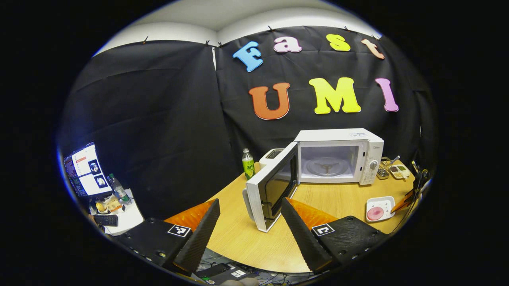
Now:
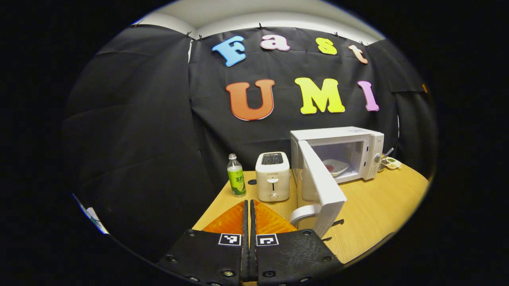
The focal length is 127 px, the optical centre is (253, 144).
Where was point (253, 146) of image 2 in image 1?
[272, 141]
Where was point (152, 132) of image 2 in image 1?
[191, 130]
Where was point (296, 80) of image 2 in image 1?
[310, 81]
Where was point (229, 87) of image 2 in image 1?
[251, 91]
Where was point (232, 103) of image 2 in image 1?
[254, 105]
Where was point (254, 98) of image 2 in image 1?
[272, 100]
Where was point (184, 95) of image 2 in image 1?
[215, 99]
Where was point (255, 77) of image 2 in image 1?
[272, 80]
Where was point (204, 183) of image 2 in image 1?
[231, 169]
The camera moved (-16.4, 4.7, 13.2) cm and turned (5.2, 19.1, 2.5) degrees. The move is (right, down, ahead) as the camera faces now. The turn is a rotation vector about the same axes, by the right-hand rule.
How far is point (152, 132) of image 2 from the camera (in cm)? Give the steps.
Match in image 1: (191, 130)
Lens distortion: too large to triangulate
Estimated depth ≈ 48.1 cm
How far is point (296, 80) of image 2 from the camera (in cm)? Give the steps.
Match in image 1: (310, 81)
Lens distortion: too large to triangulate
Estimated depth ≈ 68.9 cm
